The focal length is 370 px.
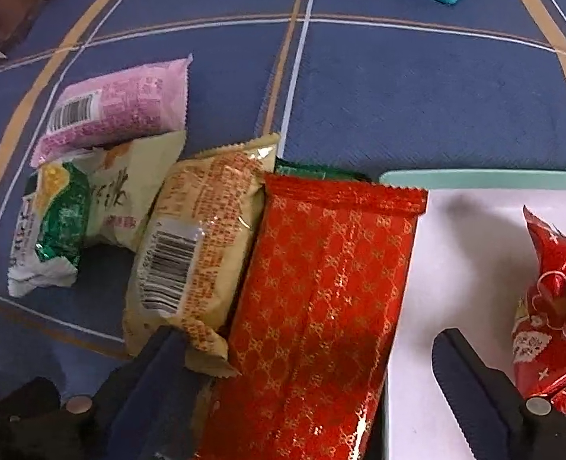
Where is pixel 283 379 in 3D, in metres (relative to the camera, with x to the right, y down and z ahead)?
(0.000, 0.049, 0.114)

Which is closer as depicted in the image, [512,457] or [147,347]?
[512,457]

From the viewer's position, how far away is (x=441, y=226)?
16.0 centimetres

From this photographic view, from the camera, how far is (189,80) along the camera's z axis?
219mm

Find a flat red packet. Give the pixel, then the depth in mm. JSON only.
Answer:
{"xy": [320, 334], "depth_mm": 116}

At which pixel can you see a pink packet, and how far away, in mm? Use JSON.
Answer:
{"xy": [115, 106], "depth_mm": 180}

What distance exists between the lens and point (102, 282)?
0.572ft

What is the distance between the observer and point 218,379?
119 mm

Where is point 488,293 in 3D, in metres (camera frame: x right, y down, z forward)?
(0.092, 0.029, 0.145)

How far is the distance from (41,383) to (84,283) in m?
0.060

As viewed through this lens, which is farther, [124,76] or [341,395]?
[124,76]

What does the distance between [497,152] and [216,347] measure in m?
0.172

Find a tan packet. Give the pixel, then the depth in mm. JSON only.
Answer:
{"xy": [195, 263], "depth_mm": 130}

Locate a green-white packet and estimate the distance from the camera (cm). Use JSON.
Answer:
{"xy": [56, 233], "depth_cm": 15.0}

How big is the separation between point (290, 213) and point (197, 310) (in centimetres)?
4.8

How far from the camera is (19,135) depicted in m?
0.234

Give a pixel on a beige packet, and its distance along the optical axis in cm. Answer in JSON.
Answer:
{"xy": [127, 198], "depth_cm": 15.4}

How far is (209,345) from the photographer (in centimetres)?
11.9

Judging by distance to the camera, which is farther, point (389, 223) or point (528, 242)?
point (528, 242)

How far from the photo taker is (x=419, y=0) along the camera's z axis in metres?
0.236

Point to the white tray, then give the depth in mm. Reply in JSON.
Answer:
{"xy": [560, 183], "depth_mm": 138}

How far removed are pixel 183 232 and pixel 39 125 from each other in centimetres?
20.1

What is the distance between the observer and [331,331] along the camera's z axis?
0.115 meters
